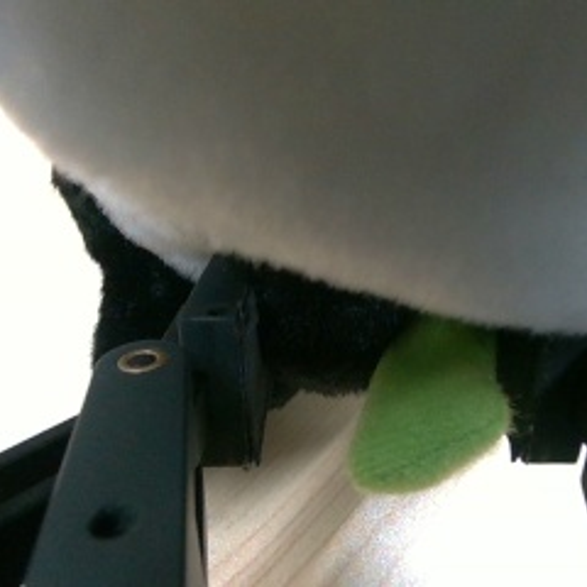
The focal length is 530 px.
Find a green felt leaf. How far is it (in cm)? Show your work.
Pixel: (439, 414)
Edges: (414, 489), (462, 327)
Apparent span = √((462 - 414)² + (489 - 327)²) = 169 px
Real span ≈ 2.7 cm
Distance = focal length · real span / apparent span = 530 · 2.7 / 169 = 8.5 cm
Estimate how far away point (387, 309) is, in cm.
9.2
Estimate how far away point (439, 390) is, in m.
0.083
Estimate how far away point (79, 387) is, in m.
0.125
